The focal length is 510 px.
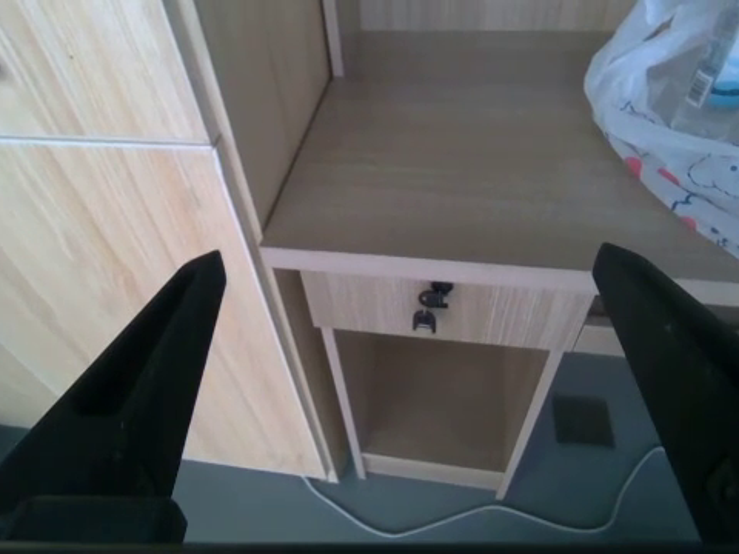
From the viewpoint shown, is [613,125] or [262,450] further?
[262,450]

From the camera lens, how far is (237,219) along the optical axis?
0.447m

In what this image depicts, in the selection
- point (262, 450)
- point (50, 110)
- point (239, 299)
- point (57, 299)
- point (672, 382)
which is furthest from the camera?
point (262, 450)

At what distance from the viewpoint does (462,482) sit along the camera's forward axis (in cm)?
94.6

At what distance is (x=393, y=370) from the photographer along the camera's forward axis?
0.998 meters

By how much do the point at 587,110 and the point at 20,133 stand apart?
56.8cm

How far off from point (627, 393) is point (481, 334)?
25.93 inches

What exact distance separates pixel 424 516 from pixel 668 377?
3.086ft

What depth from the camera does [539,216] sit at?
47.9 centimetres

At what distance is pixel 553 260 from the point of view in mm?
442

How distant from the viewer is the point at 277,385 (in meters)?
0.665

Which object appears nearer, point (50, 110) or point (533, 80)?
point (50, 110)

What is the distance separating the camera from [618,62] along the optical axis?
51.4 centimetres

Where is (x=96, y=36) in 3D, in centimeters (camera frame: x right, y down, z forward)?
(-18.4, -16.2, 33.8)

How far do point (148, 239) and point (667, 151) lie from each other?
48.5 cm

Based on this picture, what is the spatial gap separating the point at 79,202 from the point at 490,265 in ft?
1.241

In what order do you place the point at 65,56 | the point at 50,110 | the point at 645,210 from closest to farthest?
the point at 65,56 → the point at 50,110 → the point at 645,210

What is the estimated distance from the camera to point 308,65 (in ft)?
1.893

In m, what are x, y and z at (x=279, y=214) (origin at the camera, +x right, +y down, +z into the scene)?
(-0.088, -0.061, 0.498)

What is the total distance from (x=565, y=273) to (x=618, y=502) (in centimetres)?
70.7

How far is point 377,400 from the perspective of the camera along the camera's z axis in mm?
960

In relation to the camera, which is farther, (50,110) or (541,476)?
(541,476)

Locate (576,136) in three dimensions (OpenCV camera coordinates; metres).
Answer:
(0.225, -0.152, 0.552)
